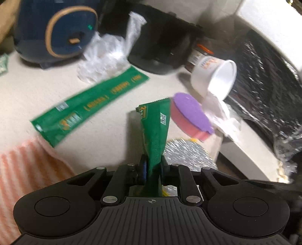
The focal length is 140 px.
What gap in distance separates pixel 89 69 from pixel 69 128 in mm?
134

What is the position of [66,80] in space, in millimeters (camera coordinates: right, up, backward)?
(-172, 88, -230)

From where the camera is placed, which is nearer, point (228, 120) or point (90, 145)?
point (90, 145)

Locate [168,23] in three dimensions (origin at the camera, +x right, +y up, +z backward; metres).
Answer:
(0.034, 0.231, -0.258)

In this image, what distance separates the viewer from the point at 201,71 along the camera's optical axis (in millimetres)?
320

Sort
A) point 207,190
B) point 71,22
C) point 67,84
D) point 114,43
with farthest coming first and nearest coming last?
point 114,43, point 67,84, point 71,22, point 207,190

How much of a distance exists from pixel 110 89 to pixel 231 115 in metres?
0.390

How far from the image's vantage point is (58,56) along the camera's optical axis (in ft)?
0.672

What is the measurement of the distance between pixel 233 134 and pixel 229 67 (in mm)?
181

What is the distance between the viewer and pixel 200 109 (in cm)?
28.2

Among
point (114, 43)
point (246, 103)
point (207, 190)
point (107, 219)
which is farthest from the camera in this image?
point (246, 103)

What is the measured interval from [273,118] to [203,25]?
1.456 feet

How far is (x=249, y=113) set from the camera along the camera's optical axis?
40.1 centimetres

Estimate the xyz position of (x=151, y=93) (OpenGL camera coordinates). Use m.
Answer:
(-0.004, 0.069, -0.307)

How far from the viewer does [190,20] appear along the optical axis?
452mm

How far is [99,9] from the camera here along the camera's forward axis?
21.3 cm

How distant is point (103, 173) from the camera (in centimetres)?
8.6

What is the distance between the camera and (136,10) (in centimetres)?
25.2

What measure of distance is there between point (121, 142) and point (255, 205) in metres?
0.191

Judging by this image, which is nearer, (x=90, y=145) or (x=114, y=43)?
(x=90, y=145)

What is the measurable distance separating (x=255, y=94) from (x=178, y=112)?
30.9cm

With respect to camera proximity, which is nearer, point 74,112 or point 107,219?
point 107,219

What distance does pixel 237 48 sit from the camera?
1.064ft
